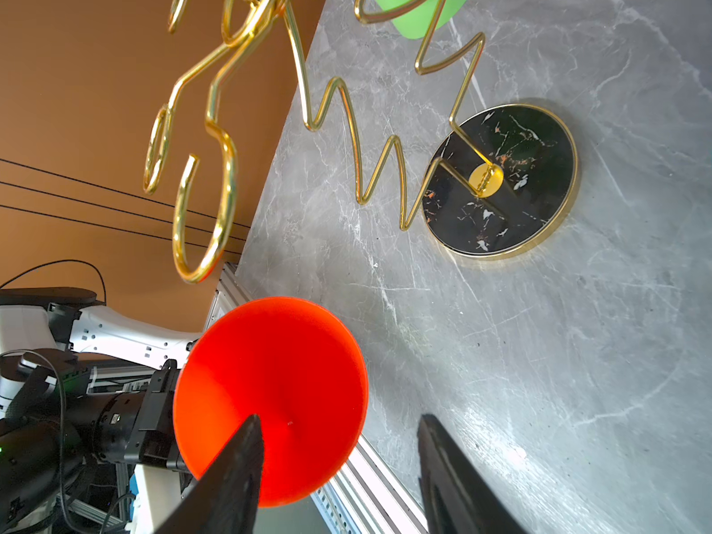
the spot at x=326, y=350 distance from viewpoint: 133 millimeters
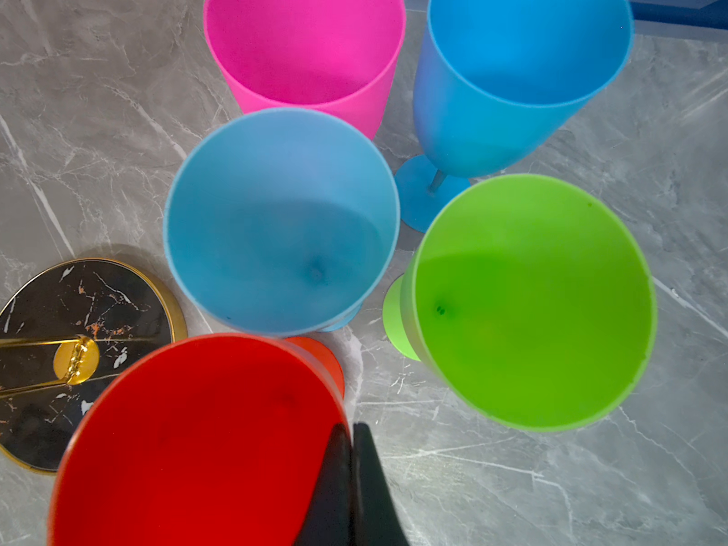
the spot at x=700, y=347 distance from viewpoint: 279 millimeters
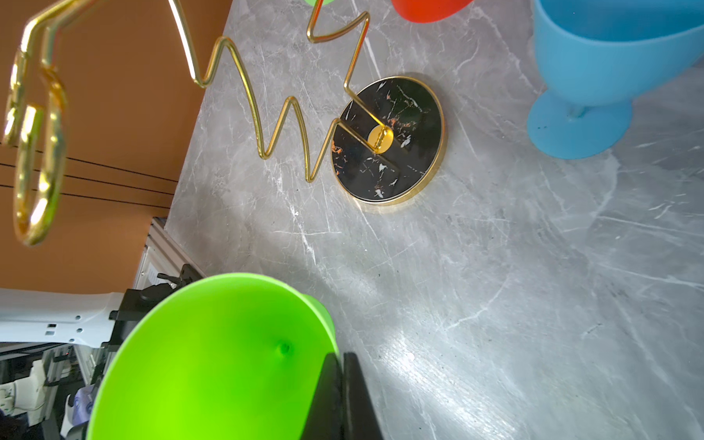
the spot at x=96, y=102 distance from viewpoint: 511 millimeters
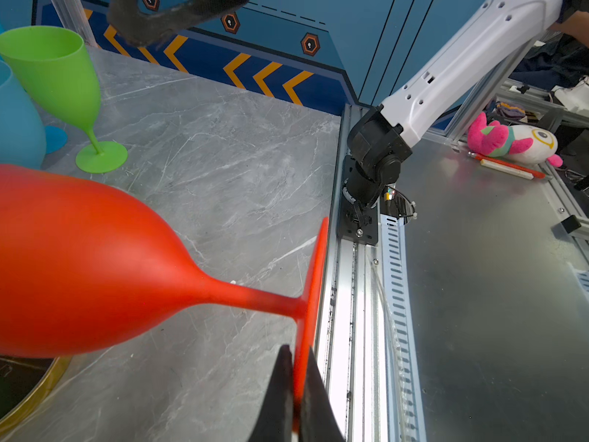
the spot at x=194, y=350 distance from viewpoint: 290 millimeters
